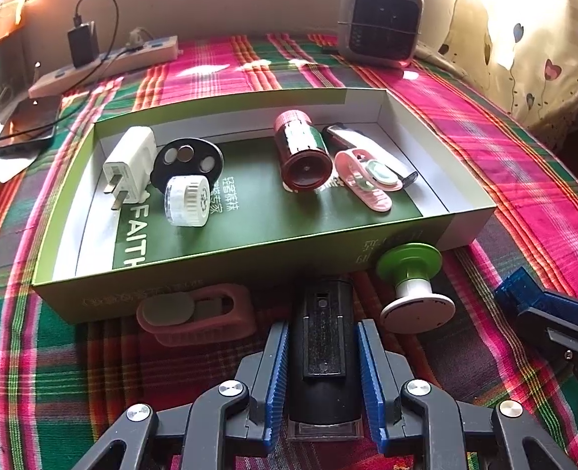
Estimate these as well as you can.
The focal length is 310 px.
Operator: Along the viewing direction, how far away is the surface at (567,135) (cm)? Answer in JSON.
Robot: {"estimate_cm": 62.2}
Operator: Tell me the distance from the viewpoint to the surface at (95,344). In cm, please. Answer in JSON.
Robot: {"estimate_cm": 12.3}
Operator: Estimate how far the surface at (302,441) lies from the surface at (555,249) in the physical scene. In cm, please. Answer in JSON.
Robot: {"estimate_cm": 23.0}
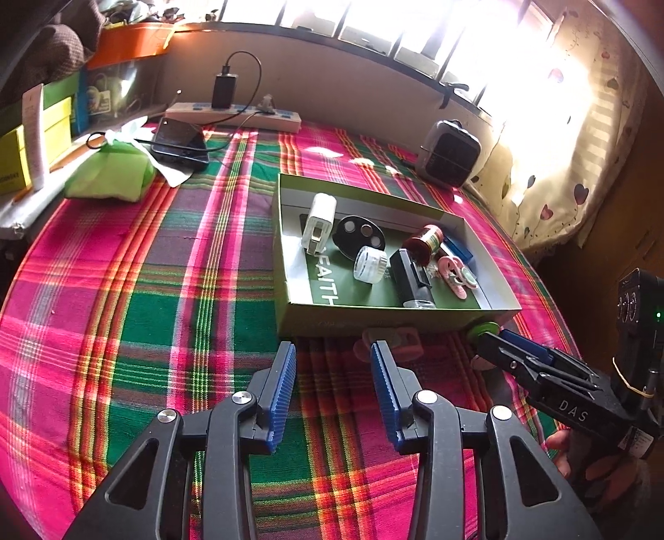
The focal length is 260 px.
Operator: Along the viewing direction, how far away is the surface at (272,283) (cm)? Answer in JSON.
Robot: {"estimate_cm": 18.1}
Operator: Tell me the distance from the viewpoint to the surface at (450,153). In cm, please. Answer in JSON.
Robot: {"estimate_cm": 41.3}
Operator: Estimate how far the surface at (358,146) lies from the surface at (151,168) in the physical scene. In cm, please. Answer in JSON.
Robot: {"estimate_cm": 40.7}
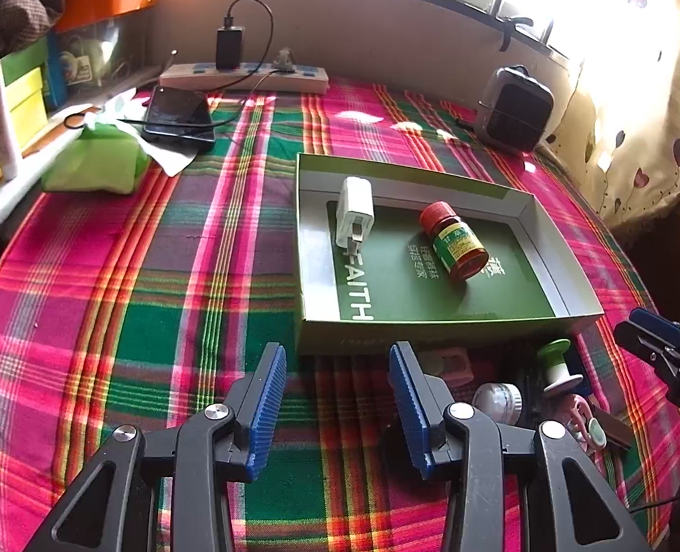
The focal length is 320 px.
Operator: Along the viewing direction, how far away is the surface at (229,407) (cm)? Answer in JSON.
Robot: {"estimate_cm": 8.0}
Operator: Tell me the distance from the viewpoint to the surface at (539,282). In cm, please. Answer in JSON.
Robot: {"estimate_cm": 24.6}
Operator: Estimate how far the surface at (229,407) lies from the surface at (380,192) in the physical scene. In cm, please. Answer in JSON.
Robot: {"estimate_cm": 22.0}
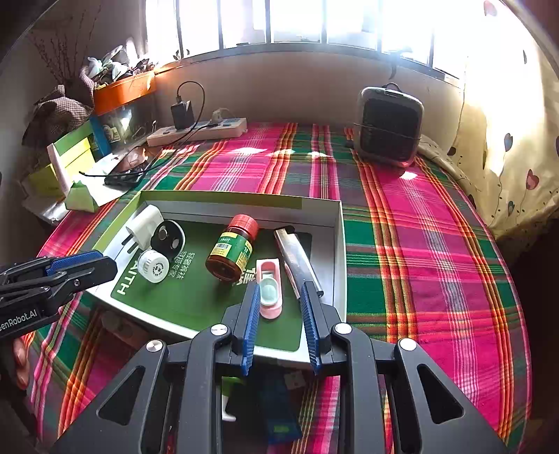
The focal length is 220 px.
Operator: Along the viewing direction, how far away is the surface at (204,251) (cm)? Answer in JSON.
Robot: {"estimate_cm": 20.5}
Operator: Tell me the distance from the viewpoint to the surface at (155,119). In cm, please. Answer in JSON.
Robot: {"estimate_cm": 57.4}
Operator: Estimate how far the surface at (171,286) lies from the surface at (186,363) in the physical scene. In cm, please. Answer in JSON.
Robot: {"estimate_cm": 13.4}
